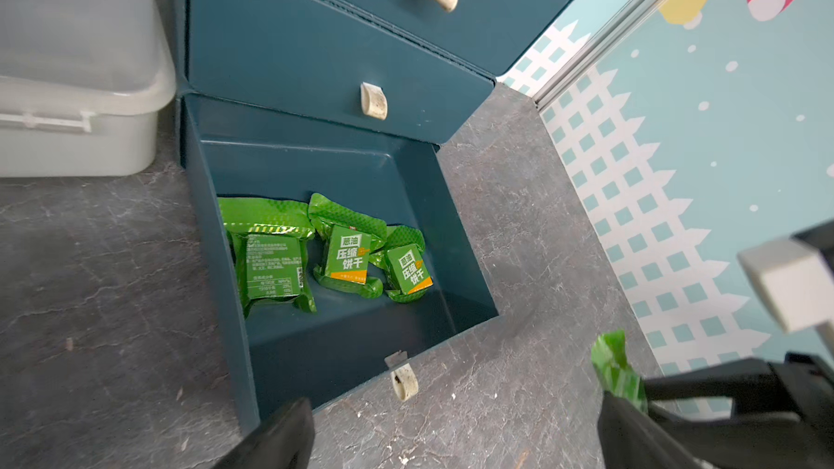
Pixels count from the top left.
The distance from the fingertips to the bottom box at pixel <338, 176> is 25.2 centimeters.
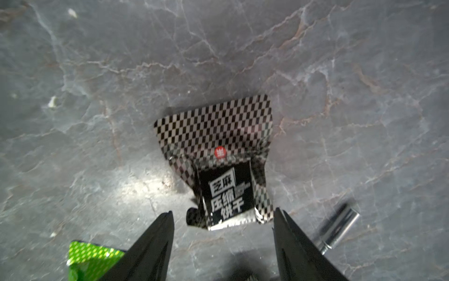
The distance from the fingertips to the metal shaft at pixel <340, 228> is 9.7 centimeters.
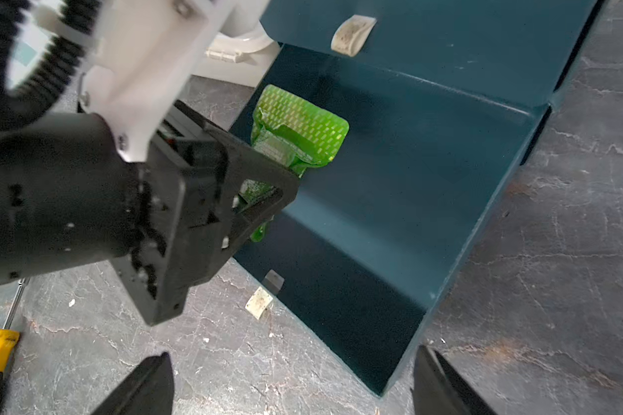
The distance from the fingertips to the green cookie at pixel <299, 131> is 14.9 centimeters.
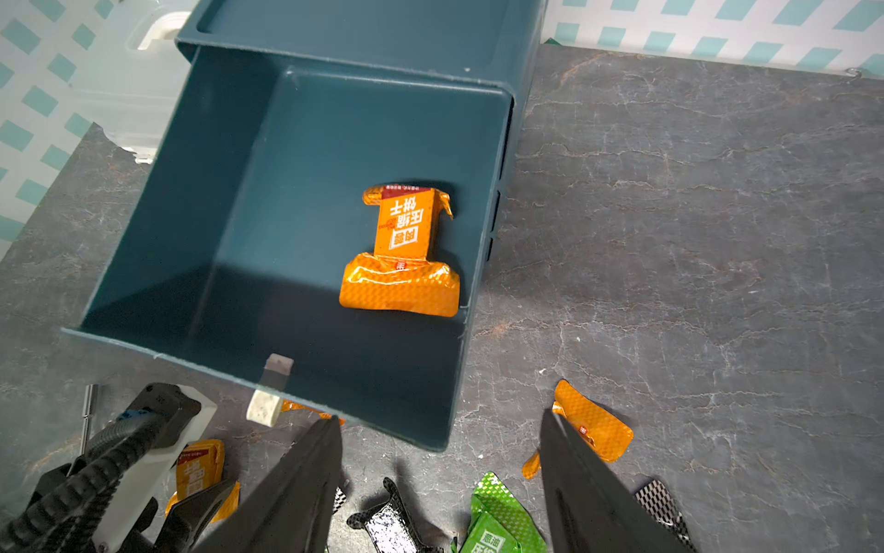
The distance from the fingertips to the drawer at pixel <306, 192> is 17.7 centimeters.
